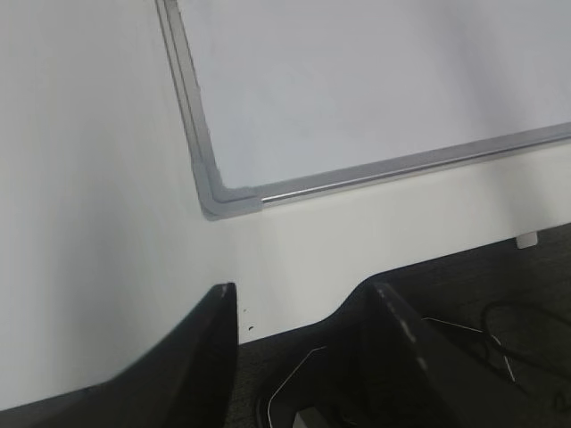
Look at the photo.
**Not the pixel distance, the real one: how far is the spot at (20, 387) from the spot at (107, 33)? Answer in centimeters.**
Just about 29.1 cm.

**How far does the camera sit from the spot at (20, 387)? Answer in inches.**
That's 12.3 in.

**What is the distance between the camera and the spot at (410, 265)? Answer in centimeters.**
The camera is 36.9 cm from the spot at (410, 265).

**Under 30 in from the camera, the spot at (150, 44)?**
yes

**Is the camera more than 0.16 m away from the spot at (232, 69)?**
yes

